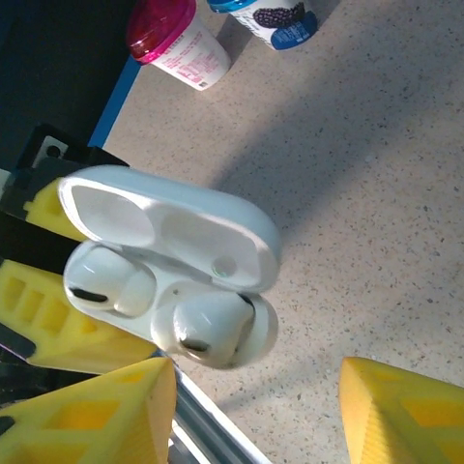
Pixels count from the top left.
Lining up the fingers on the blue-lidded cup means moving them 0.033 m to the right and 0.098 m up.
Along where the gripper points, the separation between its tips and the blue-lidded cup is 0.389 m.
